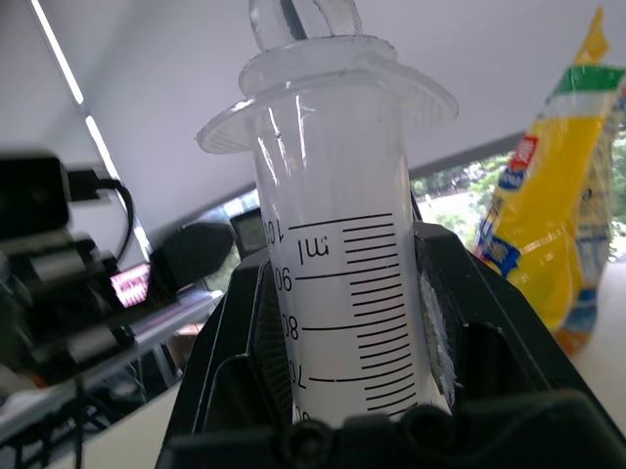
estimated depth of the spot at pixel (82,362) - 0.179 m
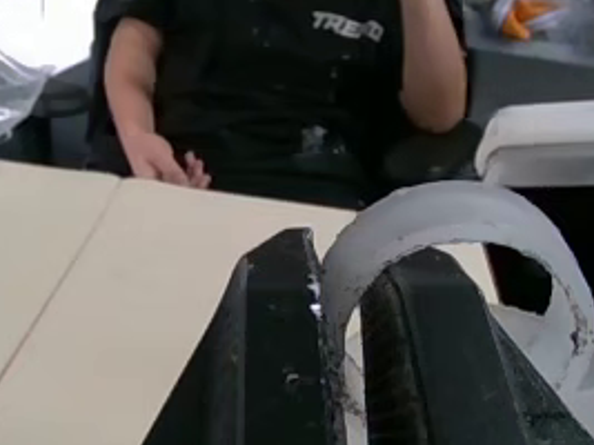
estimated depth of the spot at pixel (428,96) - 1.038 m
